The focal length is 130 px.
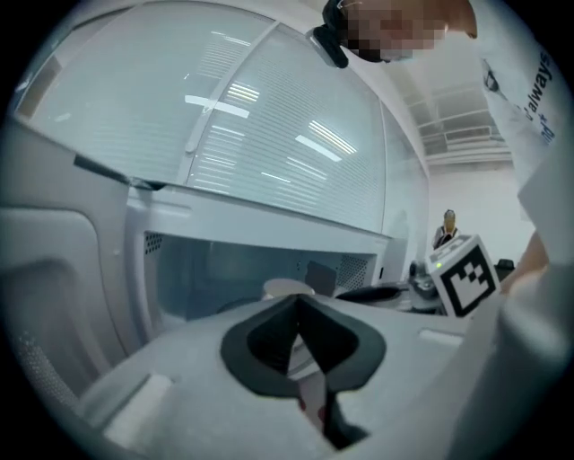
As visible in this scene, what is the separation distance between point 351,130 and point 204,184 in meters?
0.82

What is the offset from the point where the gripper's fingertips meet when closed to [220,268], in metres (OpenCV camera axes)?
(-0.249, 0.083, 0.326)

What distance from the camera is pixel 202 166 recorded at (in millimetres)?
349

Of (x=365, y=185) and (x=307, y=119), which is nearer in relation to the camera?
(x=307, y=119)

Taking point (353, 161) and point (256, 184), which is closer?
point (256, 184)

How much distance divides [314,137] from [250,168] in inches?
13.50

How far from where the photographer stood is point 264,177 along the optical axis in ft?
1.49

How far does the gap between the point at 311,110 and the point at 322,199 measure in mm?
451

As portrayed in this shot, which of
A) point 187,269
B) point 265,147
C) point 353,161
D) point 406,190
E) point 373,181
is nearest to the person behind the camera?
point 187,269

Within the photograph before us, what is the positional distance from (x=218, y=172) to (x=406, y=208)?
5.215ft

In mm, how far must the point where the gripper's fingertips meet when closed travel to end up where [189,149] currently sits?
460

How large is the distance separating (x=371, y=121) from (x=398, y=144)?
0.56 metres

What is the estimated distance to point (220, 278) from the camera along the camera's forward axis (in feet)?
1.43

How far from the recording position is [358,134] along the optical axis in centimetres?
68.0

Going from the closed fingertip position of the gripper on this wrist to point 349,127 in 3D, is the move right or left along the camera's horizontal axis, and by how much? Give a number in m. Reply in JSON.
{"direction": "right", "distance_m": 0.347}

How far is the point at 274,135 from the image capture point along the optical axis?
17.95 inches

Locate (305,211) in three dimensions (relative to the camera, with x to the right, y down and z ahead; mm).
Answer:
(67, -73, 541)

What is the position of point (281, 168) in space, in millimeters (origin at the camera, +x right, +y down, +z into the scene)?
(-28, -229, 481)

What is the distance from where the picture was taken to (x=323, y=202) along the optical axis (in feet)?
1.91

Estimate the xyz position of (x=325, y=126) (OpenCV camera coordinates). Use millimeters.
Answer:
(180, -512, 563)

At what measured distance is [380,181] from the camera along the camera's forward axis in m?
0.81

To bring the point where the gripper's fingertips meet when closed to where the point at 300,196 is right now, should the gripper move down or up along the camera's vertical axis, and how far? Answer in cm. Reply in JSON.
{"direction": "up", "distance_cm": 18.6}

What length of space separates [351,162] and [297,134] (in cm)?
34.2

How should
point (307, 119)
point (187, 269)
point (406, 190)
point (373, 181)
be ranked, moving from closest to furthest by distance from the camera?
point (187, 269), point (307, 119), point (373, 181), point (406, 190)

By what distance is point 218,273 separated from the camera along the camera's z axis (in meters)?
0.43

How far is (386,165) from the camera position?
0.83 metres
